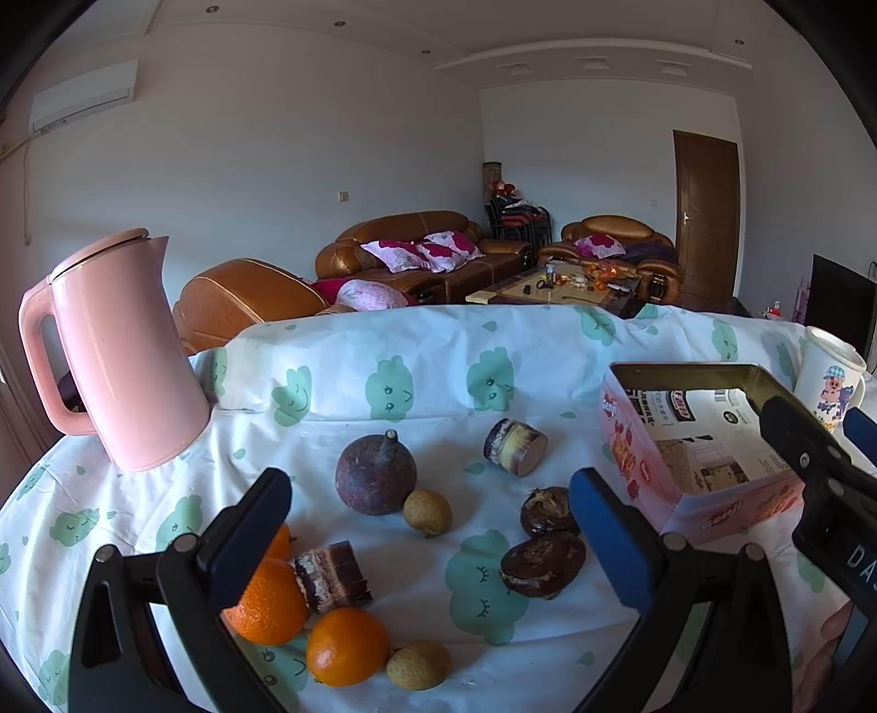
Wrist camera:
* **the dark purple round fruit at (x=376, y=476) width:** 4.8 cm.
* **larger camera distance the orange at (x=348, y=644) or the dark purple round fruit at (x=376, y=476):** The dark purple round fruit.
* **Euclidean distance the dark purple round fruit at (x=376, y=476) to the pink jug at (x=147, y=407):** 23.8 cm.
